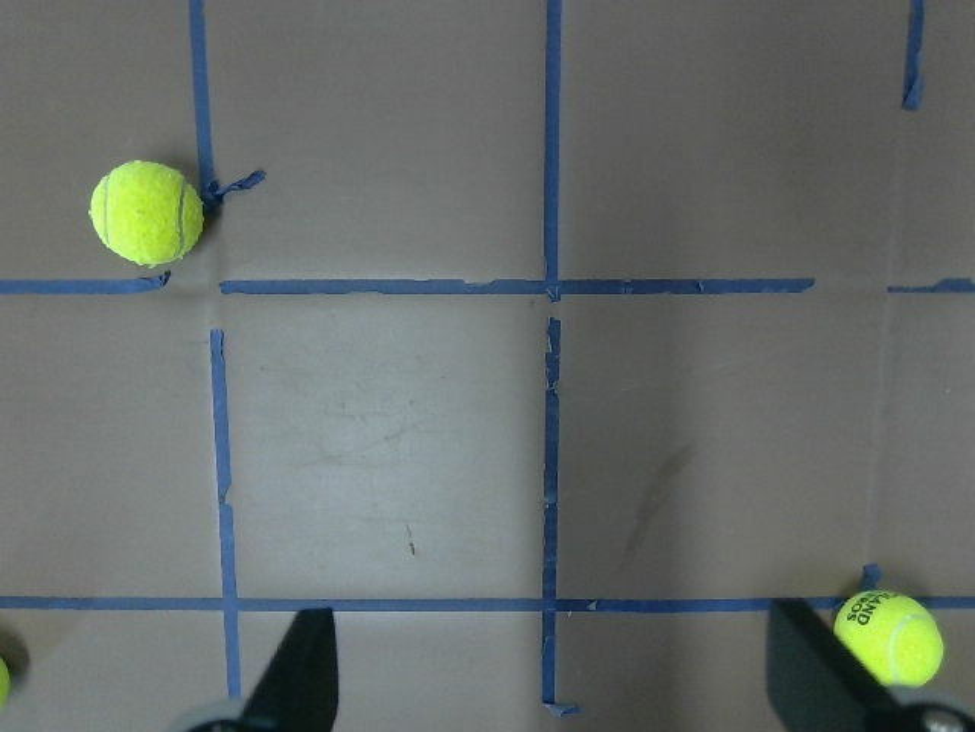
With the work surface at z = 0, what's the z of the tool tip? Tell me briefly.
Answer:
The tips are 352 millimetres up.
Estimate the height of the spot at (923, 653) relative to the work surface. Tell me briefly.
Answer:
Its height is 64 millimetres.
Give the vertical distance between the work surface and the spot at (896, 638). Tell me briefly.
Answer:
It's 61 millimetres up.
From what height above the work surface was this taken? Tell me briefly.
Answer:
It's 502 millimetres up.
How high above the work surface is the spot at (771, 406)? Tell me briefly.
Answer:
Its height is 0 millimetres.
